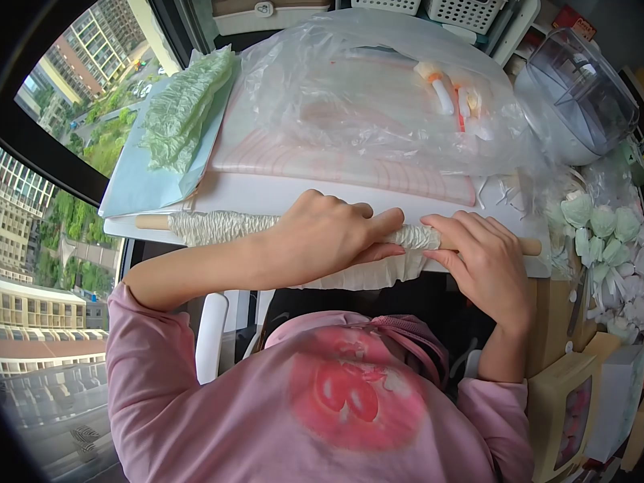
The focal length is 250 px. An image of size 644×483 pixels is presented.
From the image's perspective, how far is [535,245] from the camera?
193mm

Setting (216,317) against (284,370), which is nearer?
(284,370)

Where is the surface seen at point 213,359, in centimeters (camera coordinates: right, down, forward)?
(-21.0, 21.8, 39.8)

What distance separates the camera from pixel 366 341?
1.154 ft

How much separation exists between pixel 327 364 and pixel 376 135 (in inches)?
11.25

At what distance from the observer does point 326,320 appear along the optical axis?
465 mm

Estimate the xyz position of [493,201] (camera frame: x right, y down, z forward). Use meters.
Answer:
(0.257, -0.063, 0.305)

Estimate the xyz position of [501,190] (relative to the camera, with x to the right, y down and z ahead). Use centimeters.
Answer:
(27.9, -8.2, 30.9)

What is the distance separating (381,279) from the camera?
27.6 centimetres

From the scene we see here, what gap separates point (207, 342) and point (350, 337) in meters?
0.27

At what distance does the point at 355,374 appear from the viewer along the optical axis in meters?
0.25

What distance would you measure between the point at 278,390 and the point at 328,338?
15.3 centimetres

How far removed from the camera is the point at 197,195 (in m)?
0.32

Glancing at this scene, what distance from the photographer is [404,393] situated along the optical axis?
222 mm

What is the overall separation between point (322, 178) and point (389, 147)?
0.10 m

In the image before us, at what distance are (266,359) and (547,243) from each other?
45.6 centimetres

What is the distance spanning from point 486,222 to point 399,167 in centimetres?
15.0

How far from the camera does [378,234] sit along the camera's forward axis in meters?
0.20

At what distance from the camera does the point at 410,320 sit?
462 millimetres
